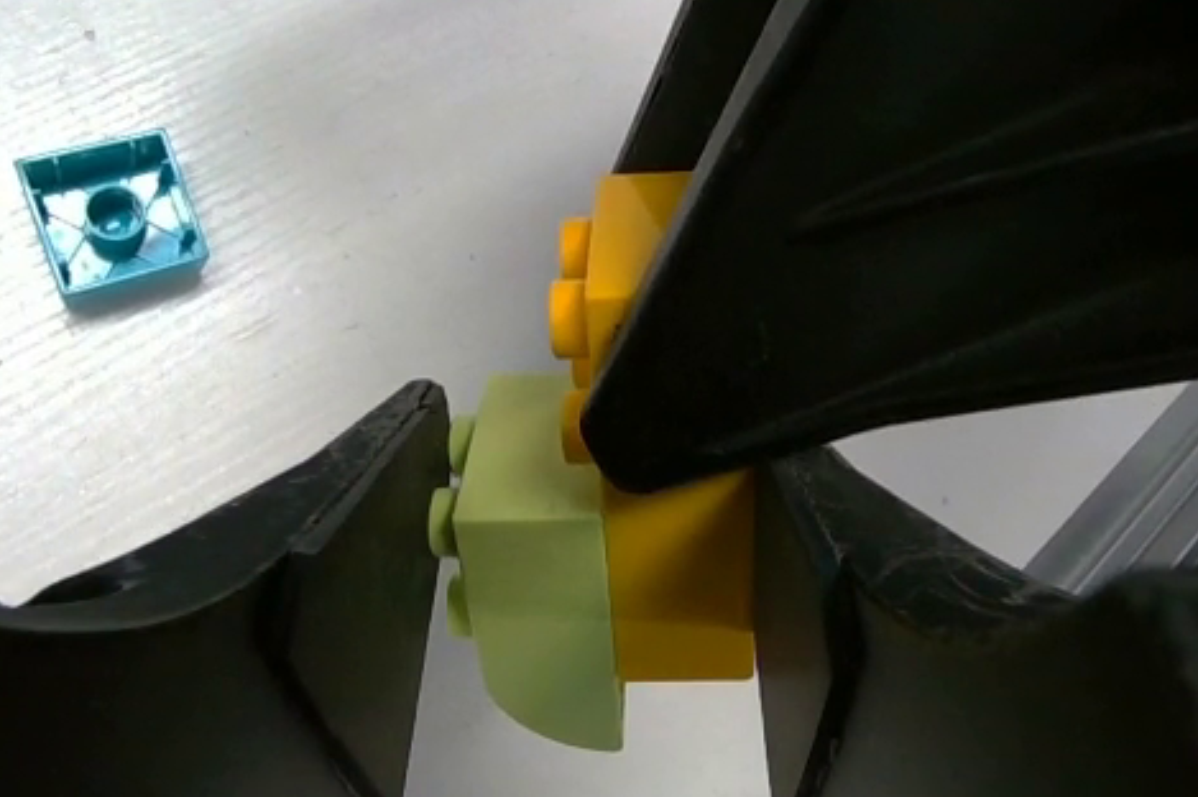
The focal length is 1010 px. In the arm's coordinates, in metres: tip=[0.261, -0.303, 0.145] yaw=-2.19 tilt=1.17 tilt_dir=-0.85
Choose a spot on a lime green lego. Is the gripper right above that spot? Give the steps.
Lime green lego: at (530, 593)
Going straight down, the gripper lands at: (596, 410)
Offset right in the image ≈ -0.014 m
Offset up in the image ≈ -0.025 m
Image right, in the arm's axes = (cos(yaw), sin(yaw)) = (cos(-2.19), sin(-2.19)) = (-0.580, -0.814)
Image up, in the arm's axes = (-sin(yaw), cos(yaw)) = (0.814, -0.580)
Move = offset right · image right + offset up · image up = -0.014 · (-0.580, -0.814) + (-0.025) · (0.814, -0.580) = (-0.012, 0.026) m
Goal = tip + move = (0.261, -0.303) + (-0.012, 0.026) = (0.249, -0.277) m
Length of the move = √((-0.012)² + 0.026²) = 0.029 m
Lined up (within 0.02 m)? 0.029 ≥ 0.02, so no
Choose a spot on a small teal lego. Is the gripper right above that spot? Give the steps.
Small teal lego: at (116, 218)
Going straight down, the gripper lands at: (596, 410)
Offset right in the image ≈ -0.067 m
Offset up in the image ≈ 0.053 m
Image right, in the arm's axes = (cos(yaw), sin(yaw)) = (cos(-2.19), sin(-2.19)) = (-0.580, -0.814)
Image up, in the arm's axes = (-sin(yaw), cos(yaw)) = (0.814, -0.580)
Move = offset right · image right + offset up · image up = -0.067 · (-0.580, -0.814) + 0.053 · (0.814, -0.580) = (0.082, 0.024) m
Goal = tip + move = (0.261, -0.303) + (0.082, 0.024) = (0.343, -0.279) m
Length of the move = √(0.082² + 0.024²) = 0.085 m
Lined up (within 0.02 m)? 0.085 ≥ 0.02, so no
